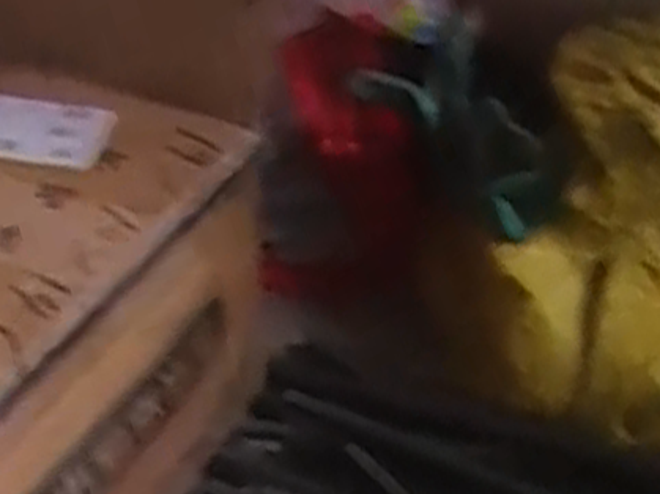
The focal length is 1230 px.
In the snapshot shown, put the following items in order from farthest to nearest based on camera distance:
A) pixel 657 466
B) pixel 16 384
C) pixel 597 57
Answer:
pixel 597 57, pixel 657 466, pixel 16 384

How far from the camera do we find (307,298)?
788 millimetres

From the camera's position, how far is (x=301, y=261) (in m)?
0.78

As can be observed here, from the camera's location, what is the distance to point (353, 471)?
623 mm

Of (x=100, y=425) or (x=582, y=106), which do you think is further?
(x=582, y=106)

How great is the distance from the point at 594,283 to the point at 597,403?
2.43 inches

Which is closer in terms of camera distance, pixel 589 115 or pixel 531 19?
pixel 589 115

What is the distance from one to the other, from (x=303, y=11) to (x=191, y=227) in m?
0.15

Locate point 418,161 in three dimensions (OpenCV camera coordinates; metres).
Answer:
(0.051, -0.050, 0.716)

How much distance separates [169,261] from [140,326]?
0.102ft

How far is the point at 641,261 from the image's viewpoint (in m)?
0.63

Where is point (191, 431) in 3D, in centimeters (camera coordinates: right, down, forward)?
(-6.7, 8.9, 59.6)

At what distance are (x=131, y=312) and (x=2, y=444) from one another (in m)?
0.08

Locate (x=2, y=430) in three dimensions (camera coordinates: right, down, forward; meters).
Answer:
(-0.119, 0.067, 0.452)

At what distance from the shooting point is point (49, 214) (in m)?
0.53

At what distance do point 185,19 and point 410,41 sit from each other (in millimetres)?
135

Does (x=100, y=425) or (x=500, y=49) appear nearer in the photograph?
(x=100, y=425)

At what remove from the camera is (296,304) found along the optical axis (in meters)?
0.79

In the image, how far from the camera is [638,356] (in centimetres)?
61.6

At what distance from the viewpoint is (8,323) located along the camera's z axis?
49.3cm

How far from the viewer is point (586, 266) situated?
0.64 metres

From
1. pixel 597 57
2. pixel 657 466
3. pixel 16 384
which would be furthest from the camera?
pixel 597 57

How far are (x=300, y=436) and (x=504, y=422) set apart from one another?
0.349 feet
